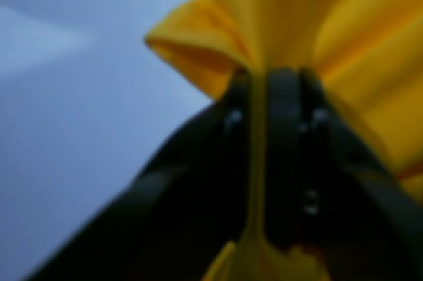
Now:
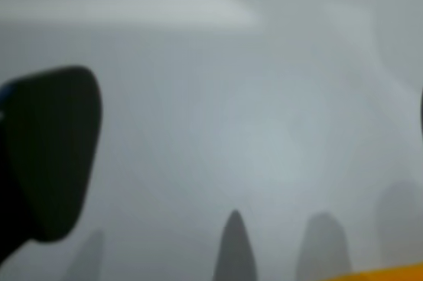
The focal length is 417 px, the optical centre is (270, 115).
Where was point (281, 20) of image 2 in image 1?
[122, 29]
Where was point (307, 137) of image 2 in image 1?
[162, 116]
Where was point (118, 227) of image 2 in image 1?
[38, 241]
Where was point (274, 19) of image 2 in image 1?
[117, 29]
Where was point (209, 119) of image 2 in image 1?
[86, 129]
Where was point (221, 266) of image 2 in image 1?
hidden
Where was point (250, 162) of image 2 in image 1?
[124, 151]
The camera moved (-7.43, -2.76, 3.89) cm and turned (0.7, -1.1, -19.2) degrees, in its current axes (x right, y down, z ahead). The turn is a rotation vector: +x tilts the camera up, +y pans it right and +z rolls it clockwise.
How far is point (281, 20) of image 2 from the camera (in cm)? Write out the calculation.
In image 1: (122, 29)
Lens distortion: small
Without the rotation = (122, 29) rotated by (-0.7, 1.1, 19.2) degrees = (166, -7)
Shift in x = 166 - 281 = -115 px
Pixels from centre = 166 - 270 = -104 px
Depth = (focal length * move right - pixels from centre * move ahead) / shift = (417 * (-7.43) - (-104) * 3.89) / (-115) = (-3098.31 - (-404.56)) / (-115) = -2693.75 / (-115) = 23.4 cm
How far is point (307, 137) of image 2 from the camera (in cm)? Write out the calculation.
In image 1: (162, 116)
Lens distortion: small
Without the rotation = (162, 116) rotated by (-0.7, 1.1, 19.2) degrees = (175, 87)
Shift in x = 175 - 307 = -132 px
Pixels from centre = 175 - 270 = -95 px
Depth = (focal length * move right - pixels from centre * move ahead) / shift = (417 * (-7.43) - (-95) * 3.89) / (-132) = (-3098.31 - (-369.55)) / (-132) = -2728.76 / (-132) = 20.7 cm
